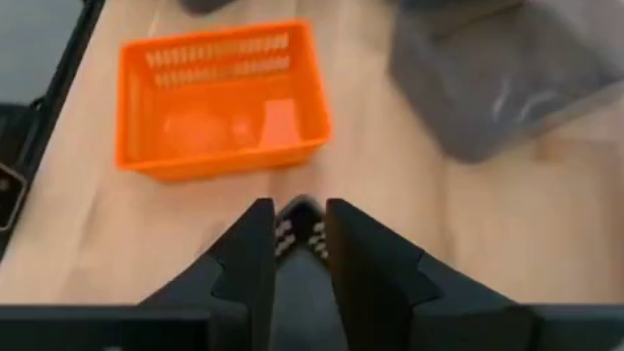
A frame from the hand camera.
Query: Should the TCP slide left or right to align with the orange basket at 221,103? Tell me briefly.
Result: Left.
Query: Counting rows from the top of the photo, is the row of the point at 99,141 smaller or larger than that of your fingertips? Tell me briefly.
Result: The row number is smaller for the point at 99,141.
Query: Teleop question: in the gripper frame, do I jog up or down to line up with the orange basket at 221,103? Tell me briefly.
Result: Move the gripper down.
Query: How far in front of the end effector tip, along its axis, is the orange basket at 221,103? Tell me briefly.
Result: Still 0.271 m.
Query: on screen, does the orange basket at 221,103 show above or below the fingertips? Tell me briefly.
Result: In the photo, the orange basket at 221,103 is above the fingertips.
